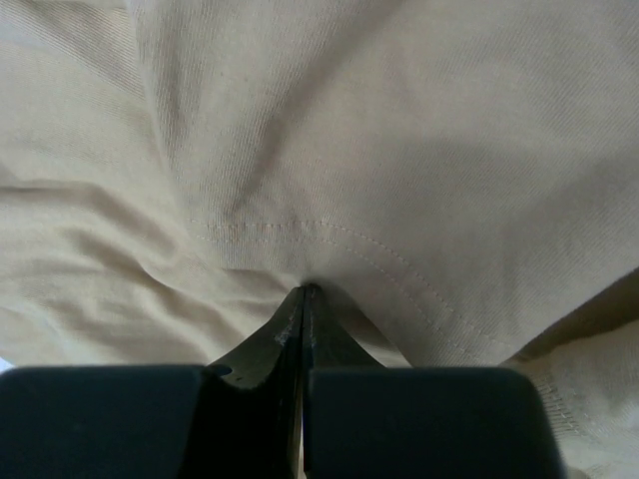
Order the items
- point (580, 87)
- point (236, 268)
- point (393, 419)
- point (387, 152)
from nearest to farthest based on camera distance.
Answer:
1. point (393, 419)
2. point (580, 87)
3. point (387, 152)
4. point (236, 268)

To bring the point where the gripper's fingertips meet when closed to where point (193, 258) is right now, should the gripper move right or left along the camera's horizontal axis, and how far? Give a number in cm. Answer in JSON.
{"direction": "left", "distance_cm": 4.4}

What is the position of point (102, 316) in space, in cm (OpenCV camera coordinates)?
(-10.3, 3.5, 18.4)

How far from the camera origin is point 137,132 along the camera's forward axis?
0.135 m

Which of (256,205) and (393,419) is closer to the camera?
(393,419)

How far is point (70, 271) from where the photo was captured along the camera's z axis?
17.6cm

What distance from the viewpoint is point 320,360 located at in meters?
0.078

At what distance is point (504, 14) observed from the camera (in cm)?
8.4

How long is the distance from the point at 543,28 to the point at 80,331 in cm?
21.4

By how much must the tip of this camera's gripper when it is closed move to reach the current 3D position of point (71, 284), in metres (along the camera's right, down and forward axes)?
(-0.110, 0.000, 0.031)

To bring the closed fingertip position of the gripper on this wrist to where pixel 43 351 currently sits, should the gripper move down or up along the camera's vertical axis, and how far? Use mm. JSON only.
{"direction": "down", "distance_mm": 39}

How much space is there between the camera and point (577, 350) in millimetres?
110

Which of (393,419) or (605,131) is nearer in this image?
(393,419)

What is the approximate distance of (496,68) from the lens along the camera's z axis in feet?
0.291

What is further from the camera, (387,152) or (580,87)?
(387,152)

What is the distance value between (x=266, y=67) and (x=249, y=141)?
2.1 centimetres

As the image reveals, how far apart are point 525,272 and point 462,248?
18 millimetres

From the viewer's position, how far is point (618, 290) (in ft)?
0.344

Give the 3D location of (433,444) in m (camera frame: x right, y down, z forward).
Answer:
(0.008, 0.015, 0.030)

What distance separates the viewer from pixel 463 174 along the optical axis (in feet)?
0.341

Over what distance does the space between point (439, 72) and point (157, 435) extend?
0.094 metres

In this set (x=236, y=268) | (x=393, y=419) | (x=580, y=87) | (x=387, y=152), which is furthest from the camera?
(x=236, y=268)

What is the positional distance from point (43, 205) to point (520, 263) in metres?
0.180

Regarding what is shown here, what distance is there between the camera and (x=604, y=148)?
88 mm

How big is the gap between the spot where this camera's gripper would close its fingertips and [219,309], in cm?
4.2

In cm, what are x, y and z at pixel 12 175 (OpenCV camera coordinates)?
(-12.6, -2.8, 15.9)

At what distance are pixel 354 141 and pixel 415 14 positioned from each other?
34 mm
